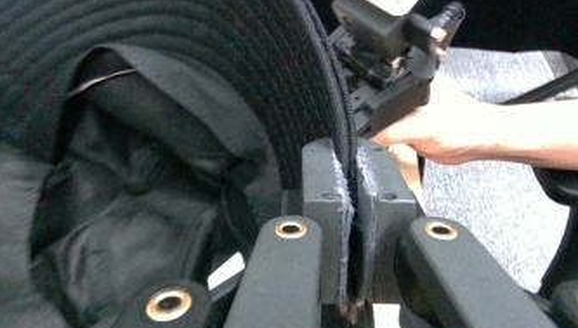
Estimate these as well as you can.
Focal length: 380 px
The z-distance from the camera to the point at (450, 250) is 6.4 centimeters.
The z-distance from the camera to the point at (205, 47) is 18.9 centimeters.
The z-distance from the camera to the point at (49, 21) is 19.7 centimeters.
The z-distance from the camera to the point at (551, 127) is 26.4 centimeters.
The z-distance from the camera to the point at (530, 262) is 96.2 centimeters.
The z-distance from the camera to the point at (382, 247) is 8.0 centimeters.
